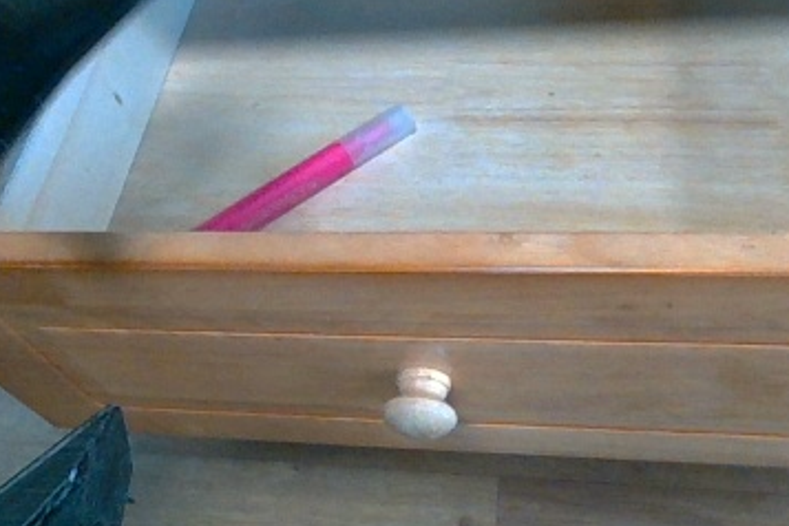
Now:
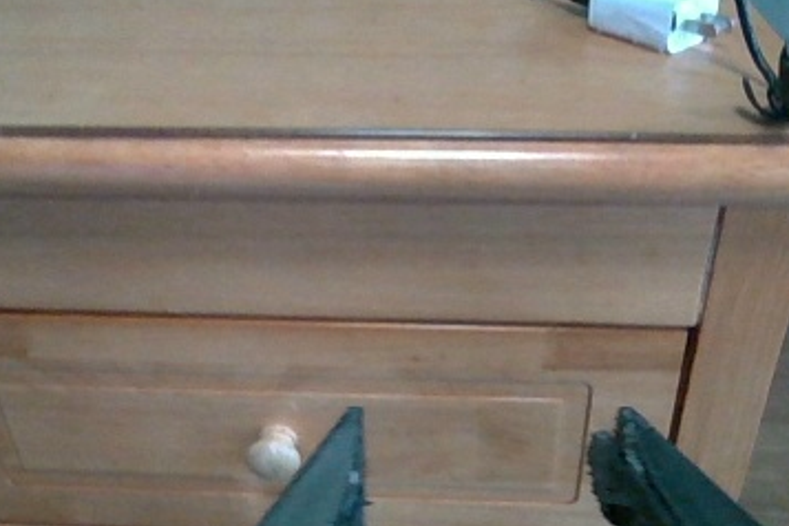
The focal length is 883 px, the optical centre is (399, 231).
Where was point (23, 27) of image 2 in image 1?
out of view
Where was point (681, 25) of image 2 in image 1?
out of view
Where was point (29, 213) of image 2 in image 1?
out of view
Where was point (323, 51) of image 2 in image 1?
out of view
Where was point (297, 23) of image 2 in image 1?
out of view
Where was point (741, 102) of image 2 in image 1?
out of view
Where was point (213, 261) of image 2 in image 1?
out of view
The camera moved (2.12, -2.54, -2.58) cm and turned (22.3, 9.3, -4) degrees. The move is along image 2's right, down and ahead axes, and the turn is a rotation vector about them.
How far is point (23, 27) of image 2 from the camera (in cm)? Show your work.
In image 1: out of view, so can't triangulate
Depth by eye ≈ 43.8 cm
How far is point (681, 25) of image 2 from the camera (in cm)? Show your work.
In image 1: out of view, so can't triangulate
Depth by eye ≈ 38.2 cm
